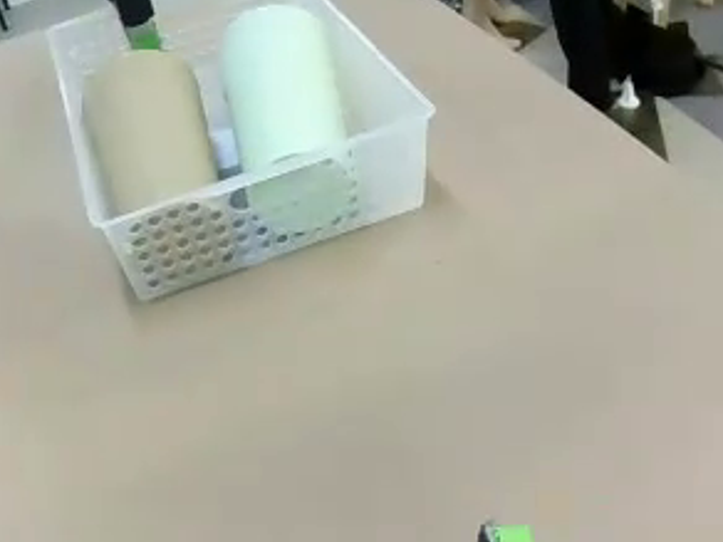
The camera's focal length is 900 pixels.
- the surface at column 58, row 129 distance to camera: 75.5 centimeters
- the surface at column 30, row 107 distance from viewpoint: 81.1 centimeters
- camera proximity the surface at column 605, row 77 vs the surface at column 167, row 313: The surface at column 167, row 313
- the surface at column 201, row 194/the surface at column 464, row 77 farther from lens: The surface at column 464, row 77
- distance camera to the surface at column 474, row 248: 54.0 centimeters
